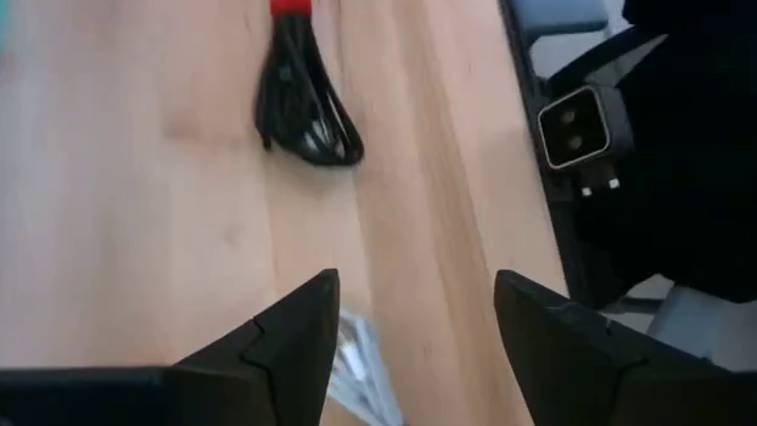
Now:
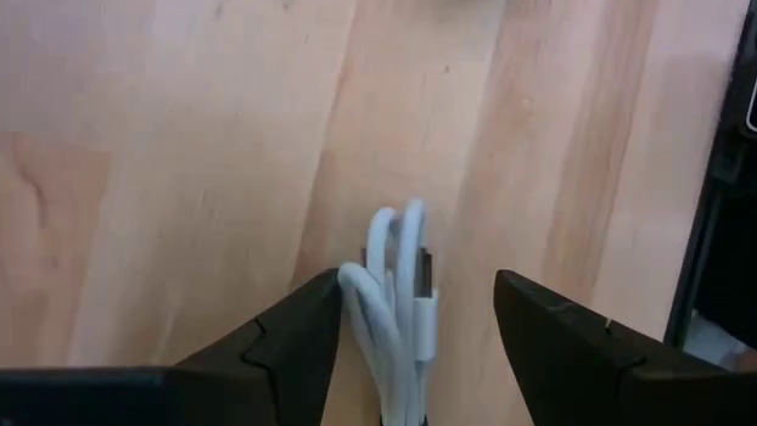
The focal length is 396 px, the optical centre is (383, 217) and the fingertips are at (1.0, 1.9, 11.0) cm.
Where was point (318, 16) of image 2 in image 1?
[248, 236]
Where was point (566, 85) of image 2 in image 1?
[414, 205]
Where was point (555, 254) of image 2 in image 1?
[458, 319]
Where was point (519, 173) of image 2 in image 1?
[406, 272]
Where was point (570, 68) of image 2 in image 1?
[411, 193]
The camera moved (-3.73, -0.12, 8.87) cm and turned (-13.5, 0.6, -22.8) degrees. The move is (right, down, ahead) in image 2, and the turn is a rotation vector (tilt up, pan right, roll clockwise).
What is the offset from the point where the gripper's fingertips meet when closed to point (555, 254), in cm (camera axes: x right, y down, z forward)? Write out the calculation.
Same point in image 1: (458, 319)
Lens distortion: small
Without the rotation = (458, 319) rotated by (13.5, -0.6, 22.8) degrees = (425, 245)
Parallax in x = 425 - 555 = -130 px
Pixels from centre = 425 - 383 = 42 px
Depth = (focal length * move right - pixels from centre * move ahead) / parallax = (396 * (-3.73) - 42 * 8.87) / (-130) = (-1477.08 - 372.54) / (-130) = -1849.62 / (-130) = 14.2 cm
Right of the camera = (x - centre x) * depth / focal length = (555 - 383) * 14.2 / 396 = 6.2 cm
Down from the camera = (y - centre y) * depth / focal length = (254 - 217) * 14.2 / 396 = 1.3 cm
Offset = (right, down, depth) - fingertips = (6.2, 1.3, 14.2) - (1.0, 1.9, 11.0) = (5.2, -0.6, 3.2) cm
Between the fingers? no
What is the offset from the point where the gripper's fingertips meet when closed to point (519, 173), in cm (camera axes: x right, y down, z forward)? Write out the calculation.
Same point in image 1: (406, 272)
Lens distortion: small
Without the rotation = (406, 272) rotated by (13.5, -0.6, 22.8) degrees = (397, 184)
Parallax in x = 397 - 519 = -122 px
Pixels from centre = 397 - 383 = 14 px
Depth = (focal length * move right - pixels from centre * move ahead) / parallax = (396 * (-3.73) - 14 * 8.87) / (-122) = (-1477.08 - 124.18) / (-122) = -1601.26 / (-122) = 13.1 cm
Right of the camera = (x - centre x) * depth / focal length = (519 - 383) * 13.1 / 396 = 4.5 cm
Down from the camera = (y - centre y) * depth / focal length = (173 - 217) * 13.1 / 396 = -1.5 cm
Offset = (right, down, depth) - fingertips = (4.5, -1.5, 13.1) - (1.0, 1.9, 11.0) = (3.5, -3.4, 2.1) cm
Between the fingers? no
